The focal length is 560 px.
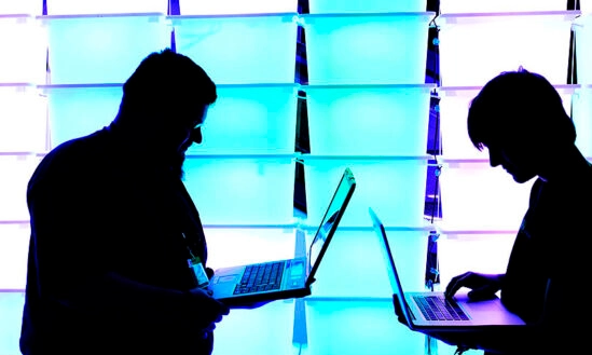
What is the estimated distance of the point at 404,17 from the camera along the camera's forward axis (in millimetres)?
1457

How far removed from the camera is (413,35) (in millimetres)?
1475

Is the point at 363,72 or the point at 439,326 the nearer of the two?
the point at 439,326

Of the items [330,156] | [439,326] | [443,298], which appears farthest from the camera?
[330,156]

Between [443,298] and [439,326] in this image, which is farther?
[443,298]

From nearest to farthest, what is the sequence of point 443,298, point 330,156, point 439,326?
point 439,326 < point 443,298 < point 330,156

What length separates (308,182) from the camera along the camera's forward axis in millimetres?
1536

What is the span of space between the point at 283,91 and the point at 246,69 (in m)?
0.12

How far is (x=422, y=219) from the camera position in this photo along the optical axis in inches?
60.3

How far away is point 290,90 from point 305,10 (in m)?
0.78

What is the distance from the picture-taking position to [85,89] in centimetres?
153

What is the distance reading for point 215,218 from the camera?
5.04 feet

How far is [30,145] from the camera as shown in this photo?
160 cm

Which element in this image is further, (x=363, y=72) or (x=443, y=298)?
(x=363, y=72)

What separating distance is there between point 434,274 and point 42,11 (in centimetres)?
141

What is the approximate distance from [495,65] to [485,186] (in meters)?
0.32

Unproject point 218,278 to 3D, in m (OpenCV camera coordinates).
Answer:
(-0.16, 0.21, 1.15)

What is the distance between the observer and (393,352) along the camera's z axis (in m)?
1.52

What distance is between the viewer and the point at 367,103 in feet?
4.88

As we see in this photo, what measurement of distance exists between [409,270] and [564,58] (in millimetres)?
694

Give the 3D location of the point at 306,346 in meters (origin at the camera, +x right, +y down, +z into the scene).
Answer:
(0.03, 0.53, 1.72)

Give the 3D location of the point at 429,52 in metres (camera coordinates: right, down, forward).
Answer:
(0.53, -0.49, 2.19)

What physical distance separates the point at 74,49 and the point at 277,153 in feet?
2.04
